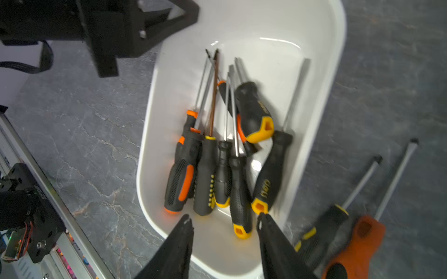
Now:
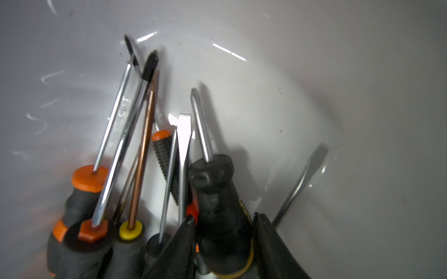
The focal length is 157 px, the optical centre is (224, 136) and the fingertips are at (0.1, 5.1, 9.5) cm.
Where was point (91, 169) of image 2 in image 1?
[191, 108]
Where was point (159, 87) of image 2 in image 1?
[219, 65]
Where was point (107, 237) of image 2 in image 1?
[200, 135]
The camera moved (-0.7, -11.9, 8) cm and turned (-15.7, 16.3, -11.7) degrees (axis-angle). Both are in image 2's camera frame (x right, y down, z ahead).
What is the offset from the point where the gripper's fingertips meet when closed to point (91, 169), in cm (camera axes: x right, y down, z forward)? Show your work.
In image 1: (191, 108)
Lens distortion: small
With the camera's turn undone = (191, 108) rotated by (15.7, -16.3, 11.7) degrees = (147, 41)
Disparity in y = 41 - 169 = -128 px
Pixels from centre = 41 - 136 = -95 px
Depth = (focal length * move down - pixels from centre * move ahead) / disparity = (157 * (-11.9) - (-95) * 8) / (-128) = (-1868.3 - (-760)) / (-128) = -1108.3 / (-128) = 8.7 cm
Right of the camera = (x - centre x) * depth / focal length = (91 - 224) * 8.7 / 157 = -7.4 cm
Down from the camera = (y - centre y) * depth / focal length = (169 - 136) * 8.7 / 157 = 1.8 cm
Offset = (right, down, depth) - fingertips = (-7.4, 1.8, 8.7) - (0.1, 5.1, 9.5) = (-7.5, -3.3, -0.8) cm
Between the fingers? no
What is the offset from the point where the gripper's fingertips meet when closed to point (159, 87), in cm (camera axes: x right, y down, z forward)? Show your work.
In image 1: (219, 65)
Lens distortion: small, but non-square pixels can throw off triangulation
Depth ≈ 9.4 cm
Right of the camera = (x - centre x) * depth / focal length = (159 - 224) * 9.4 / 157 = -3.9 cm
Down from the camera = (y - centre y) * depth / focal length = (87 - 136) * 9.4 / 157 = -2.9 cm
Offset = (right, down, depth) - fingertips = (-3.9, -2.9, 9.4) - (0.1, 5.1, 9.5) = (-4.0, -8.0, -0.1) cm
Between the fingers? no
